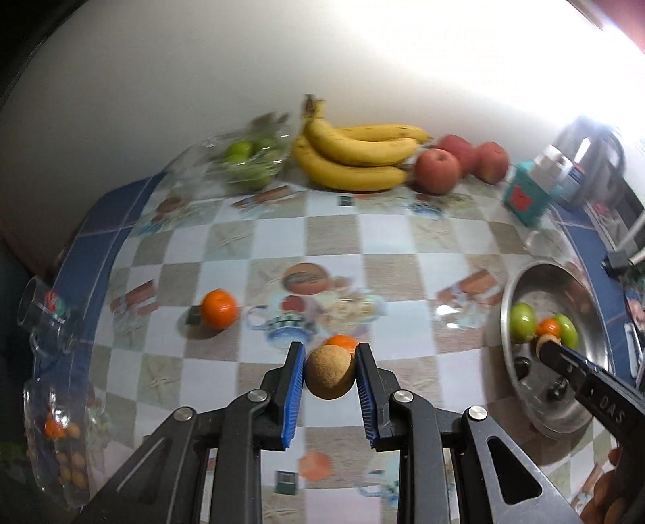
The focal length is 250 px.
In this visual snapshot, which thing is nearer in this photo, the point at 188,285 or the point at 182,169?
the point at 188,285

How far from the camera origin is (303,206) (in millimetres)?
326

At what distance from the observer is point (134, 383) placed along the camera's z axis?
0.21 m

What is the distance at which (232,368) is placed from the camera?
0.23m

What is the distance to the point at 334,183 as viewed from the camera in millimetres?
328

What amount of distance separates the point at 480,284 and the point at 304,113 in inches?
13.46

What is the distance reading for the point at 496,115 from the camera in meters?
0.32

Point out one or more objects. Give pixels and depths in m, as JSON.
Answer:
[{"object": "checkered tablecloth", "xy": [403, 242], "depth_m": 0.292}, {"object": "bananas", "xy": [355, 155], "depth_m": 0.304}, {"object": "steel bowl", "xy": [520, 282], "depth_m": 0.235}]

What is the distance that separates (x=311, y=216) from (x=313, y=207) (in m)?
0.02

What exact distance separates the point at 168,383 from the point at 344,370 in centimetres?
22.4

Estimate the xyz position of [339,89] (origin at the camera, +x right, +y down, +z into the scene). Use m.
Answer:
(0.022, -0.328, 0.323)

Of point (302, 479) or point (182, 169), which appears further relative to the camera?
point (182, 169)

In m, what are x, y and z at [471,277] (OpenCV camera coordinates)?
(0.177, -0.008, 0.267)

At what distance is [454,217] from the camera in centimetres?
31.4

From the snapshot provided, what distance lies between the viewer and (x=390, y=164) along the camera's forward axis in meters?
0.32

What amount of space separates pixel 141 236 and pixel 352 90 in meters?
0.43

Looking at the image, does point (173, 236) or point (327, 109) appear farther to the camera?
point (327, 109)

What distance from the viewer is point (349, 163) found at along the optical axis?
0.32 meters
